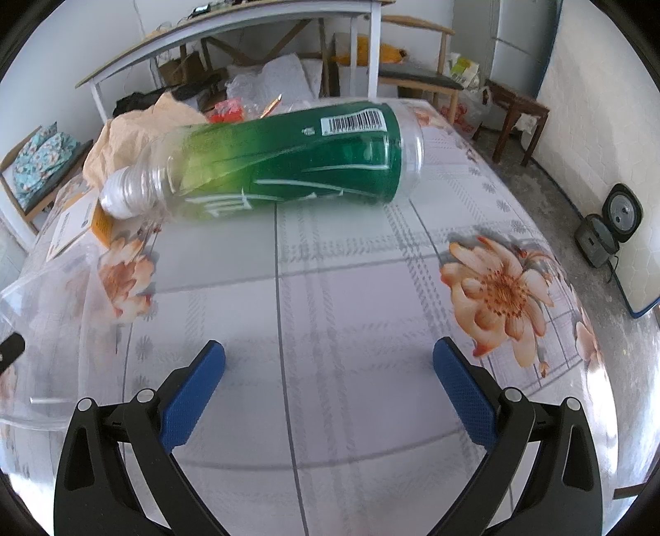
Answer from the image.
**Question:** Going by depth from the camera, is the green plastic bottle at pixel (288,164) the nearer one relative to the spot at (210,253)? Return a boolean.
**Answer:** True

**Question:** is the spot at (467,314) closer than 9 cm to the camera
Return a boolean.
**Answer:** False

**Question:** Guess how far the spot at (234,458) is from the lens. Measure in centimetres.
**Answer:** Approx. 8.5 cm

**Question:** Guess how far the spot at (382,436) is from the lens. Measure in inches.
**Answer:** Approx. 3.6 in

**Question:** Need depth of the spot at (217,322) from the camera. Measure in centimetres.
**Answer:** Approx. 12.4 cm

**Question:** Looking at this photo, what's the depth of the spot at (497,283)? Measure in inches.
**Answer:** Approx. 5.2 in

